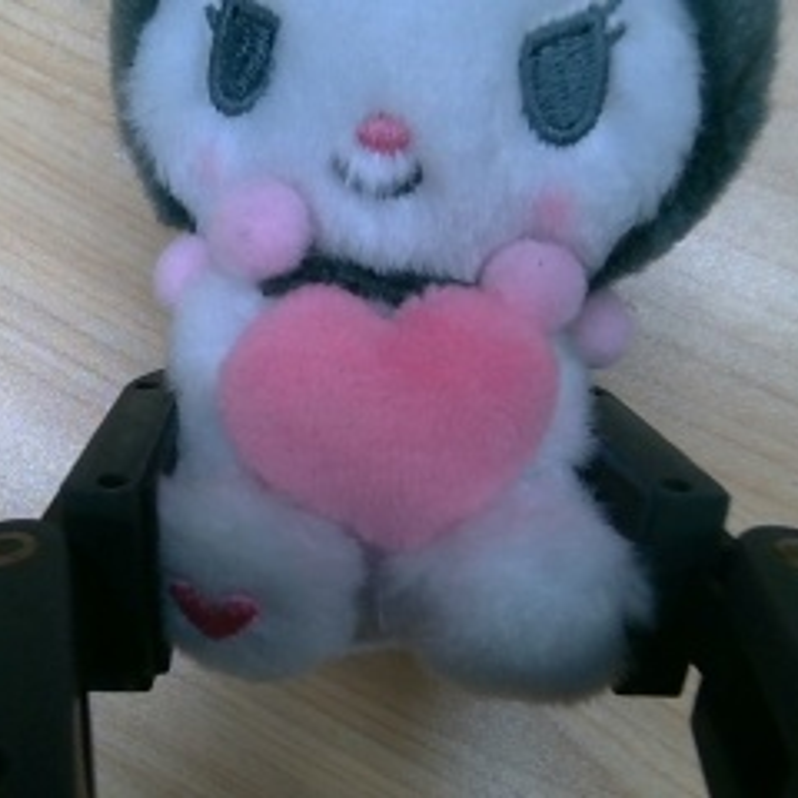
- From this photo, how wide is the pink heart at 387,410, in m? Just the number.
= 0.027
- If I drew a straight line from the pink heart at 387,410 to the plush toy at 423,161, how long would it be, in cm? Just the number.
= 2.1
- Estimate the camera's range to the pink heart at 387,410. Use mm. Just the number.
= 62
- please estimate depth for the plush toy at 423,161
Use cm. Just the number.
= 6.1
